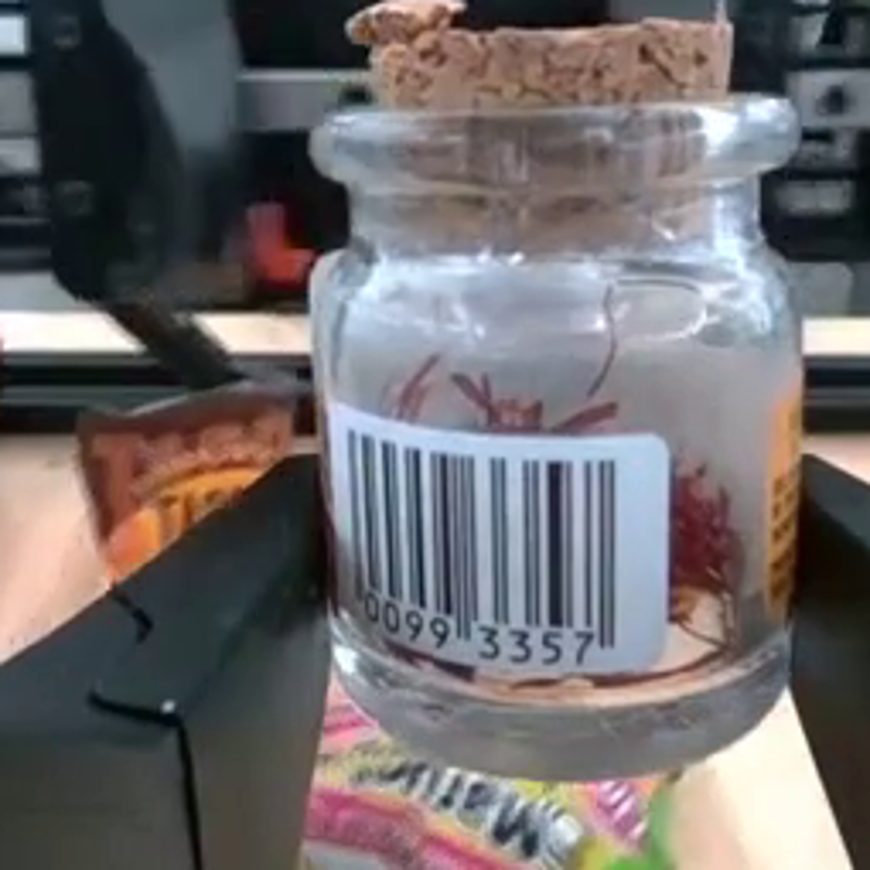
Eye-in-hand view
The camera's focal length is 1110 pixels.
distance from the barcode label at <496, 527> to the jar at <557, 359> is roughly 0.5 inches
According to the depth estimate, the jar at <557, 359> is 3.1 inches from the camera.
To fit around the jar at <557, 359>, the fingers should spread 1.5 inches.
